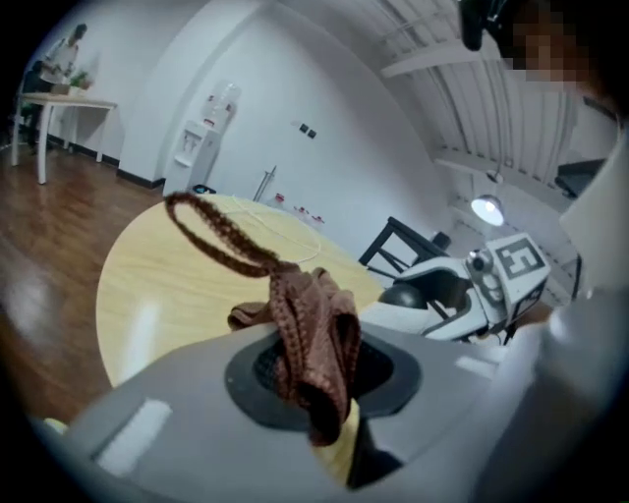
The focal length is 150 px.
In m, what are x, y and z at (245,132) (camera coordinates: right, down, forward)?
(-0.761, -1.232, 1.282)

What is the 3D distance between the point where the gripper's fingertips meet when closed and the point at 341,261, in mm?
352

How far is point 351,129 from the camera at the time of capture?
1.604 meters

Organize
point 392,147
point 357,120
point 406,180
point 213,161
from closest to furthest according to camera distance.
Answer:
1. point 213,161
2. point 357,120
3. point 392,147
4. point 406,180

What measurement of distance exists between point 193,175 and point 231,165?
1.511ft

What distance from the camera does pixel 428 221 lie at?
10.785ft

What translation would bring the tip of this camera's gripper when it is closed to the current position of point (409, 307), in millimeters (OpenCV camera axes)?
(91, 11, 25)

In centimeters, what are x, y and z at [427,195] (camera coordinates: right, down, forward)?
(246.6, -113.0, 274.6)

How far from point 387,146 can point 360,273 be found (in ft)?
7.644

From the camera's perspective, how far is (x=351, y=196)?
2.161 meters

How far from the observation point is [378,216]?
2.574 metres

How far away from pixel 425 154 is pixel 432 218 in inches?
74.14

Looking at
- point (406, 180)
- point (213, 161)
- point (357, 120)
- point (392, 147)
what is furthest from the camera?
point (406, 180)

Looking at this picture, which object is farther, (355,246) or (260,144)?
(355,246)

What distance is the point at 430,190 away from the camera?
2693mm

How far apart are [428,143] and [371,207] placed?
5.534ft

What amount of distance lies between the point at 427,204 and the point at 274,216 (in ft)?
12.397

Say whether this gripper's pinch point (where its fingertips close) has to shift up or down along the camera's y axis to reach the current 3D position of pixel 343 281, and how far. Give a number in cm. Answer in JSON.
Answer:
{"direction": "down", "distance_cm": 3.1}

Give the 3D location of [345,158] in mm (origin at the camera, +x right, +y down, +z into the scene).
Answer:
(401, -1178, 1814)

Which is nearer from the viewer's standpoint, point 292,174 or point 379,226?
point 292,174

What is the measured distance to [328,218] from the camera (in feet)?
7.350

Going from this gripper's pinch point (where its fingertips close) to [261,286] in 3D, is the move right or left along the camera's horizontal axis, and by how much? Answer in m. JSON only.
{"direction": "left", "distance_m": 0.076}

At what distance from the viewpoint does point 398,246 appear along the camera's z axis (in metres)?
3.124

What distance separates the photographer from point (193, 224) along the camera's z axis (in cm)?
18.1

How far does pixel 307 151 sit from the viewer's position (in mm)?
1629

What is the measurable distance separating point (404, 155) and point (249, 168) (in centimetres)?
238.5

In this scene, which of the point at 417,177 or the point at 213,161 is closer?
the point at 213,161
